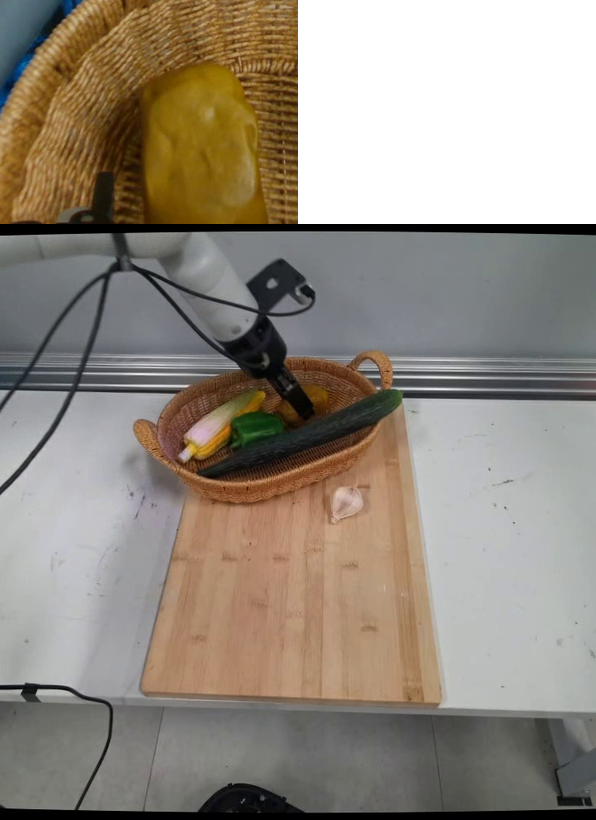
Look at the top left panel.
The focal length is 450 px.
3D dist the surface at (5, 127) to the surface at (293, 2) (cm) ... 14.8
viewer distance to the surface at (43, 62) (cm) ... 19.0
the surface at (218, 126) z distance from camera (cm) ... 19.7
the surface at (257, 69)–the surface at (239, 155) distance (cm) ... 6.7
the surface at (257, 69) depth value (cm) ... 24.3
